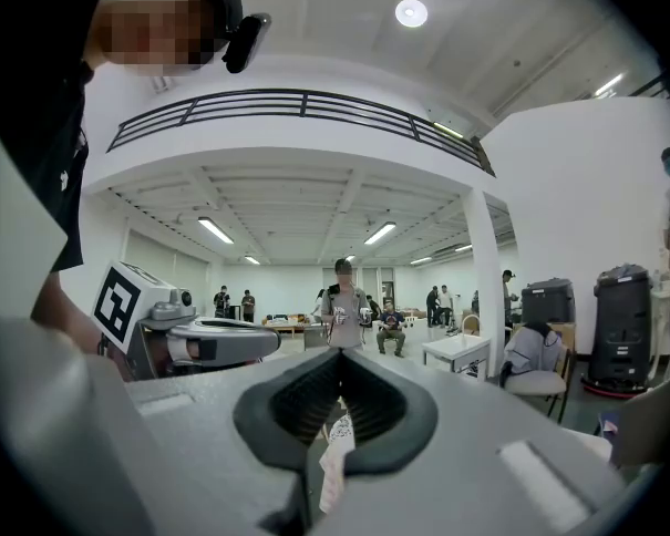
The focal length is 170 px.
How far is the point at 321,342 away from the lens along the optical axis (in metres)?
3.540

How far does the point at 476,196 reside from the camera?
1637 millimetres

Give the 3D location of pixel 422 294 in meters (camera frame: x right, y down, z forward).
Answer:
(3.152, 0.949, 5.535)

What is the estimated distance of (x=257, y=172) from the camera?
175.4 centimetres

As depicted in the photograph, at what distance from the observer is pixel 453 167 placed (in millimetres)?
1619

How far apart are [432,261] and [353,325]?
187.93 inches

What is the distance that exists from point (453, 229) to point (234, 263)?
21.742ft

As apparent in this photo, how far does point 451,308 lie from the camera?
4.944 m

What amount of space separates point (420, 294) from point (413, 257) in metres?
1.378

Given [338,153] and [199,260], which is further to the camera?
[199,260]

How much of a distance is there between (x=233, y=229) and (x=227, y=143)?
2483 millimetres

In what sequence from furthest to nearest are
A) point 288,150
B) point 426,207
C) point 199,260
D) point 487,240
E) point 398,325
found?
point 199,260 → point 398,325 → point 426,207 → point 487,240 → point 288,150

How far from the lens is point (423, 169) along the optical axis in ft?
4.853

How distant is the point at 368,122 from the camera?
169.6cm

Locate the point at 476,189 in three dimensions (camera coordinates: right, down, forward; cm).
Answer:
(187.1, -103.3, 166.1)

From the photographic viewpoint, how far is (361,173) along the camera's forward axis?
65.40 inches

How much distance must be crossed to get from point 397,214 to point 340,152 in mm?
2091

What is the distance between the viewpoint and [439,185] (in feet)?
5.608

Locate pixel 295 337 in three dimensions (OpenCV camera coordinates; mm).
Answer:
(-1332, 2306, 5243)

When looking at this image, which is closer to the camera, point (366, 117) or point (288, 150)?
point (288, 150)

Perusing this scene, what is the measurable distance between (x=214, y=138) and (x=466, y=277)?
6.576m

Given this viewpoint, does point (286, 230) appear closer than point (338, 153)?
No

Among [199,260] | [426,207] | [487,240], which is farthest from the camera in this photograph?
[199,260]
